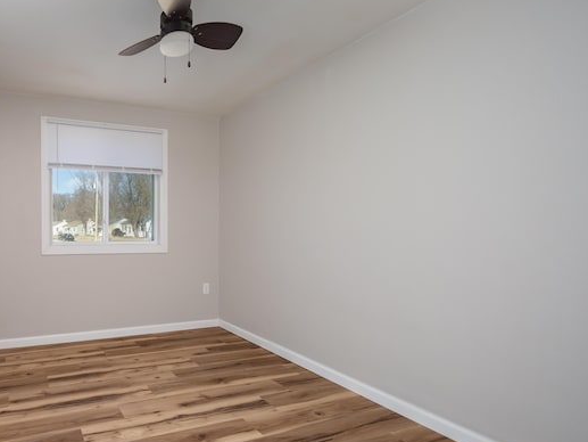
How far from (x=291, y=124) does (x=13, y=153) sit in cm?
262

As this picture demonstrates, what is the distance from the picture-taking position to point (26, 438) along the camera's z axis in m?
2.58

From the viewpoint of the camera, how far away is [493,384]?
233 cm

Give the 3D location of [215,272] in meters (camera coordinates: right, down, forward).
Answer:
(-0.88, 0.58, 5.51)

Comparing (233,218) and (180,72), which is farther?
(233,218)

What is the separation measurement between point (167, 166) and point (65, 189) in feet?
3.33

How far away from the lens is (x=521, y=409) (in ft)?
7.20

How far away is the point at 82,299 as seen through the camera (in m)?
4.86

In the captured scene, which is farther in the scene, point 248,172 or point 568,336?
point 248,172

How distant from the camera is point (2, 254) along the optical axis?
4547 millimetres

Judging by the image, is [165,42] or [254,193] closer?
[165,42]

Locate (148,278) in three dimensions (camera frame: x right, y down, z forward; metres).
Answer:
(-1.53, 0.61, 5.17)

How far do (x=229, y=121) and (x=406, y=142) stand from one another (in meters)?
2.84

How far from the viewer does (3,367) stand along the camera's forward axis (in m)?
3.90

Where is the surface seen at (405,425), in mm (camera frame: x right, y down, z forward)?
(630, 1154, 2717)

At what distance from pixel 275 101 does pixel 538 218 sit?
8.98 feet

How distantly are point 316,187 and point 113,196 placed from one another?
2439 millimetres

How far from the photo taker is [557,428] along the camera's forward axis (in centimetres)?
204

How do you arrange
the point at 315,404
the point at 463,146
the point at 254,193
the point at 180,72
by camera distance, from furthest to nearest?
the point at 254,193 → the point at 180,72 → the point at 315,404 → the point at 463,146

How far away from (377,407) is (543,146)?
1825 mm

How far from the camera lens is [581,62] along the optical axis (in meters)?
1.97

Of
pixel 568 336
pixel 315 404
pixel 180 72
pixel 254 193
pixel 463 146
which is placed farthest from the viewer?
pixel 254 193

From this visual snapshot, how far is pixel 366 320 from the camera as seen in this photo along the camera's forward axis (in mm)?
3193
